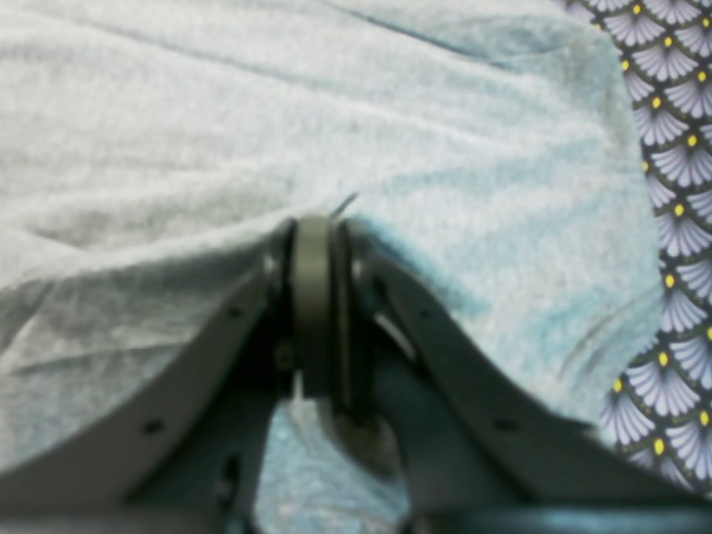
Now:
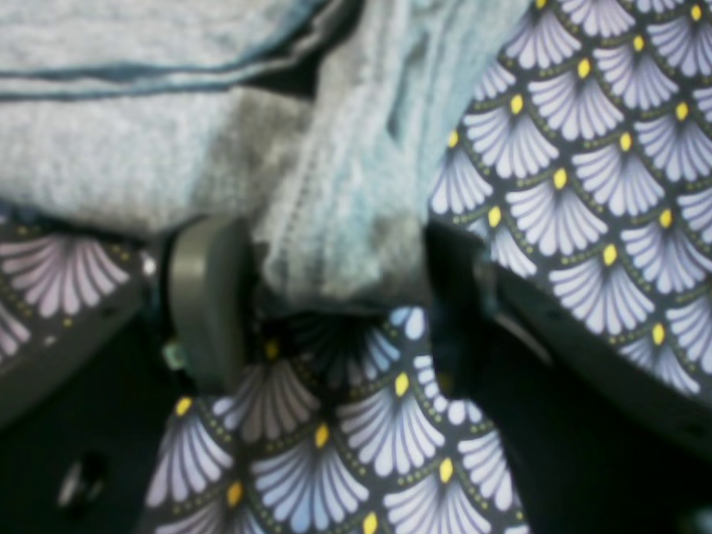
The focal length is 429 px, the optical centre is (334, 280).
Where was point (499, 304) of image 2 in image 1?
on the gripper
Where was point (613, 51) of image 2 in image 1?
[681, 431]
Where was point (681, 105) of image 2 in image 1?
out of view
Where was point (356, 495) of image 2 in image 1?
out of view
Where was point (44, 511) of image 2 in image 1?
on the gripper
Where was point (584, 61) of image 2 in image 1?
[657, 441]
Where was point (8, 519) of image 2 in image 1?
on the gripper
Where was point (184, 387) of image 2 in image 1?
on the gripper
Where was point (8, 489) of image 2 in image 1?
on the gripper
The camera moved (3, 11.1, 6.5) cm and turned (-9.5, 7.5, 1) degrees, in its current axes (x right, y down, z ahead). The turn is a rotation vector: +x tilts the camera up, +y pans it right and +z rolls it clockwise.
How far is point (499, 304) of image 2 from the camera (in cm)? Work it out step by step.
Match in image 1: it moves with the camera, so can't triangulate
Depth ≈ 8.1 cm
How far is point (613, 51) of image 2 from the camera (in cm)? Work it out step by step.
Match in image 1: (681, 431)
Lens distortion: small
With the camera's turn undone = (681, 431) rotated by (9.5, -7.5, -1) degrees = (587, 341)
Parallax in y = 341 - 51 = 290 px
Pixels from centre = 341 - 280 = 61 px
Depth = (focal length * move down - pixels from centre * move ahead) / parallax = (429 * 11.1 - 61 * 6.5) / 290 = (4761.9 - 396.5) / 290 = 4365.4 / 290 = 15.1 cm
